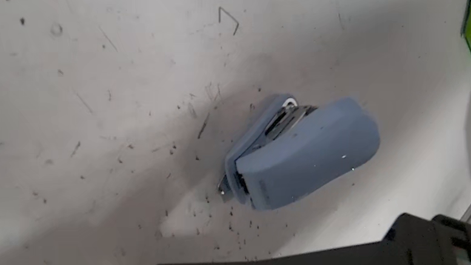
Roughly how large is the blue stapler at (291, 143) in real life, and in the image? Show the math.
Physical span ≈ 6.2 cm
Edge pixels: (221, 182), (360, 106)
Apparent span = √((360 - 221)² + (182 - 106)²) = 158 px
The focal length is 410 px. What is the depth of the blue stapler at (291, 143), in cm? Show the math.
Depth = focal length × physical span / apparent span = 410 × 6.2 / 158 = 16.1 cm
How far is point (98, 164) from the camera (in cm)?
13.4
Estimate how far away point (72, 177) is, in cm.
12.9
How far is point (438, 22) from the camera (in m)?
0.335
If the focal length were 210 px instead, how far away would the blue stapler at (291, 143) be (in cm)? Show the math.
Depth = focal length × physical span / apparent span = 210 × 6.2 / 158 = 8.2 cm
